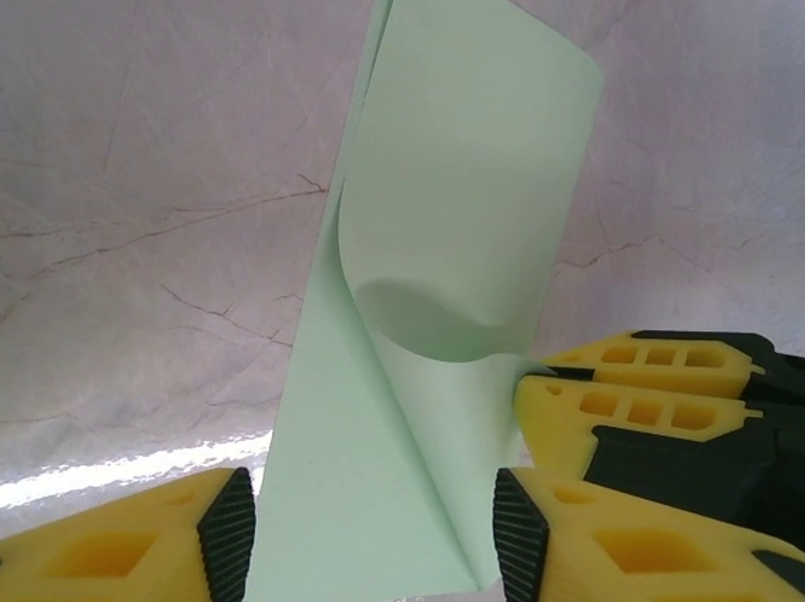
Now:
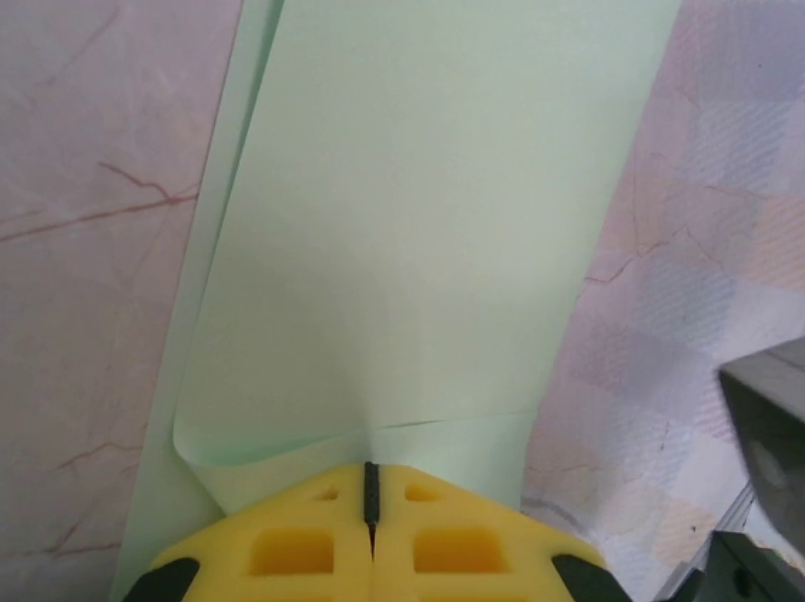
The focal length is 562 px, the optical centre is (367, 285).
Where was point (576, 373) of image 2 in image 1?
[565, 329]
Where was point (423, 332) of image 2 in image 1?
[443, 273]
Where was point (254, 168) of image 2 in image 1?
[354, 179]
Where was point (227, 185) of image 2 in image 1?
[343, 186]
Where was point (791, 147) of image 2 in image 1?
[775, 180]
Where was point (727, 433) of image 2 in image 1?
hidden
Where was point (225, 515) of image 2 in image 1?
moved
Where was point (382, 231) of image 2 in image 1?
[416, 213]
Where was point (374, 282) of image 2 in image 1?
[412, 240]
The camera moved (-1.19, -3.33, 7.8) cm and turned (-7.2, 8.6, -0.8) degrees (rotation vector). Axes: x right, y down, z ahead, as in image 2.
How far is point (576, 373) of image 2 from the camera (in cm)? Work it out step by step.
Same point in image 1: (565, 329)
Lens distortion: small
Without the rotation = (565, 329) rotated by (7.2, -8.6, 0.8) degrees = (474, 260)
Disparity in y = 260 - 373 = -113 px
Pixels from centre = 260 - 285 = -25 px
Depth = (focal length * move down - pixels from centre * move ahead) / disparity = (562 * (-3.33) - (-25) * 7.8) / (-113) = (-1871.46 - (-195)) / (-113) = -1676.46 / (-113) = 14.8 cm
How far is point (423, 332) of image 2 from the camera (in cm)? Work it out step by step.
Same point in image 1: (443, 273)
Lens distortion: small
Without the rotation = (443, 273) rotated by (7.2, -8.6, 0.8) degrees = (359, 203)
Disparity in y = 203 - 332 = -129 px
Pixels from centre = 203 - 285 = -82 px
Depth = (focal length * move down - pixels from centre * move ahead) / disparity = (562 * (-3.33) - (-82) * 7.8) / (-129) = (-1871.46 - (-639.6)) / (-129) = -1231.86 / (-129) = 9.5 cm
